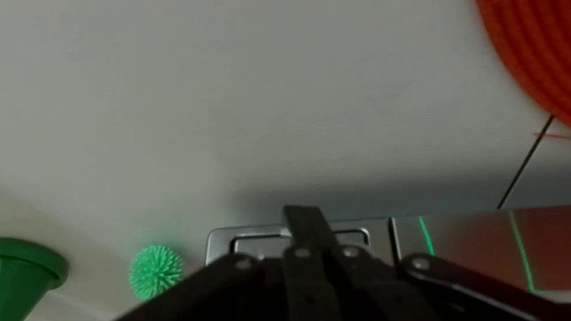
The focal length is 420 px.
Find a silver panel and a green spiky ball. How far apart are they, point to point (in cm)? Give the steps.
Silver panel: pixel (227, 239), depth ≈ 21.6 cm
Green spiky ball: pixel (156, 270), depth ≈ 27.9 cm
Difference in the image plane ≈ 5.5 cm
Depth difference = 27.9 − 21.6 = 6.3 cm
Total distance = √(difference in the image plane² + depth difference²) = √(5.5² + 6.3²) = 8.4 cm
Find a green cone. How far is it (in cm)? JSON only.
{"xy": [12, 290], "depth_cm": 30.2}
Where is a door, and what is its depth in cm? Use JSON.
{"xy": [469, 247], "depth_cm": 18.5}
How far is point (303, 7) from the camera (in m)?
0.144
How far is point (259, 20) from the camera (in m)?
0.149
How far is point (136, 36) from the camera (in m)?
0.159
